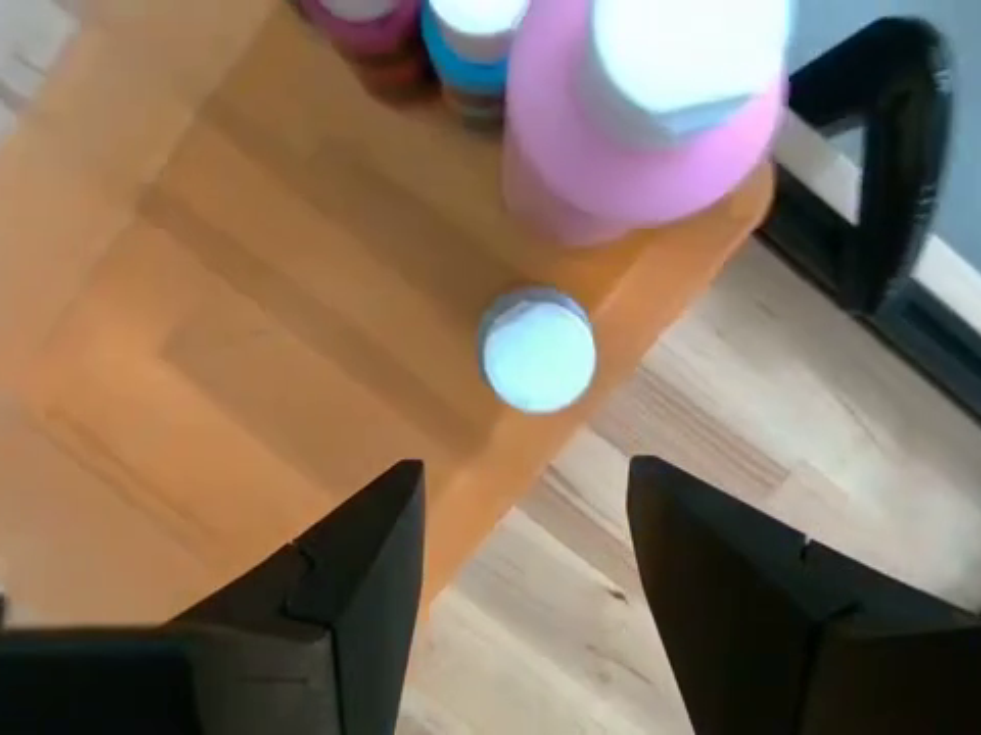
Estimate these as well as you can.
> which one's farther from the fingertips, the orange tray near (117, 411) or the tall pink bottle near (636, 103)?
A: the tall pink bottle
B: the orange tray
B
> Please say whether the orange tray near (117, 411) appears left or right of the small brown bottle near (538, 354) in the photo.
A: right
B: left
B
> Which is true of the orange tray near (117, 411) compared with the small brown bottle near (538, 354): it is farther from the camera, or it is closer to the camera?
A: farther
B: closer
A
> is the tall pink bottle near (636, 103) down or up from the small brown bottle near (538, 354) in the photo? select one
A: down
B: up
B
